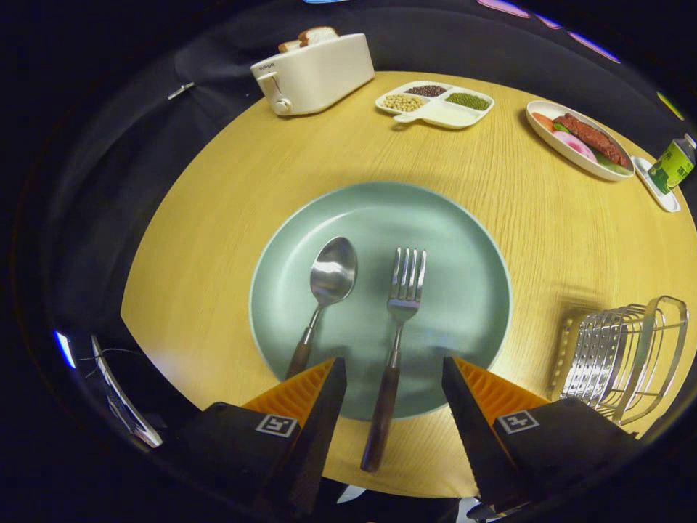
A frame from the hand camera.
The distance from the camera to the round wooden table at pixel (214, 218) exceeds that to the fork at pixel (399, 320) by 11.6 centimetres.
From the viewpoint of this photo, the round pale green plate at pixel (462, 240) is 17.6 centimetres away.
The distance from the camera to the spoon at pixel (326, 293) is 19.1 centimetres.
From the viewpoint of this photo, the point at (349, 273) is 19.2 centimetres away.
